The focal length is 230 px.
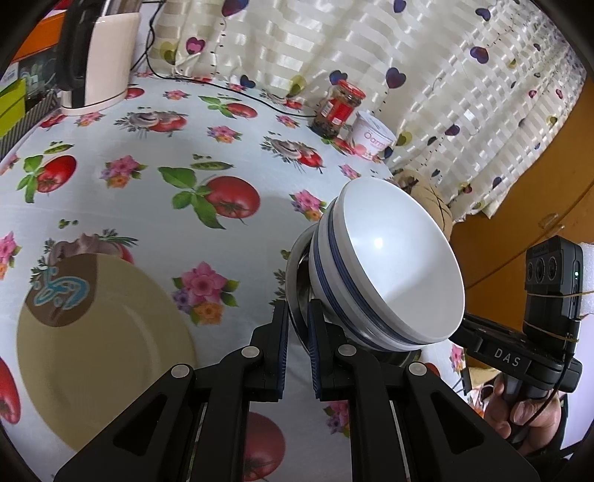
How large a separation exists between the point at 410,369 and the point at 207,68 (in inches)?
23.90

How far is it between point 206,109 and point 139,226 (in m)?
0.279

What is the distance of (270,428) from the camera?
0.460 feet

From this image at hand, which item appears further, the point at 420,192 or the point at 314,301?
the point at 420,192

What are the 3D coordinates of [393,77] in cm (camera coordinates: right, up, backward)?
(26.4, 46.4, -44.5)

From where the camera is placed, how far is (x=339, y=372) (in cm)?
7.0

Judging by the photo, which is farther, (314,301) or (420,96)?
(420,96)

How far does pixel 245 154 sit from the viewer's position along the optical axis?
303 mm

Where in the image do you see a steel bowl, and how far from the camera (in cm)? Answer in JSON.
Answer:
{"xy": [297, 297], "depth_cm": 12.6}

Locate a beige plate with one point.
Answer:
(100, 349)

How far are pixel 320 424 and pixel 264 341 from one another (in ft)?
0.465

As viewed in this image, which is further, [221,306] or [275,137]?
[275,137]

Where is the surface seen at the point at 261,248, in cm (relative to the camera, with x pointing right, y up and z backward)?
(-3.5, 0.0, -23.0)

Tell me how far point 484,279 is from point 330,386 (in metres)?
1.066

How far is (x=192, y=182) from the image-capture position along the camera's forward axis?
234mm

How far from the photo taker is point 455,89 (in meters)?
0.417

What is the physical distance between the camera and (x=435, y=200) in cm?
66.7

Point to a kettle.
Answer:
(100, 56)

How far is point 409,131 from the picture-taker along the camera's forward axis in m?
0.588

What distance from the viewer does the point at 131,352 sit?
0.113m
